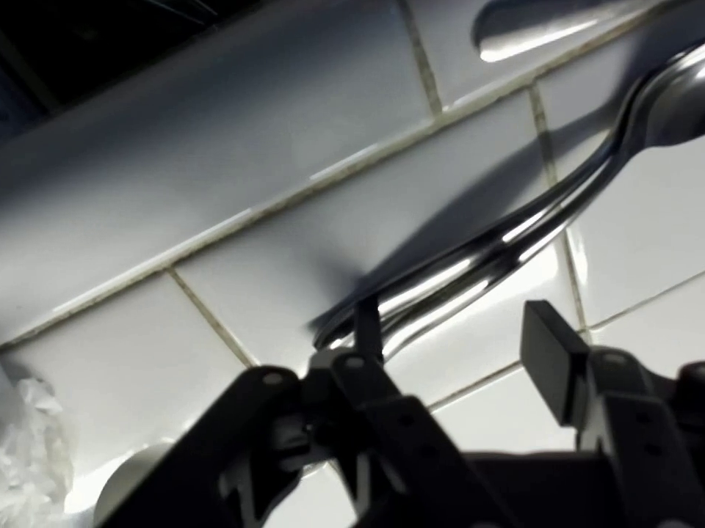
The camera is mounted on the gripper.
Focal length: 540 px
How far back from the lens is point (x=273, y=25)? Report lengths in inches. 5.0 inches
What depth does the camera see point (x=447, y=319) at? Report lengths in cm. 18.6 centimeters
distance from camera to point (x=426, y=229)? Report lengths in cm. 16.4 centimeters
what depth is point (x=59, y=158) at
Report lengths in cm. 12.9 centimeters
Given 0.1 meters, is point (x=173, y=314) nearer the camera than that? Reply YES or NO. NO
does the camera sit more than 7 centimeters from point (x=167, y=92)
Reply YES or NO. YES
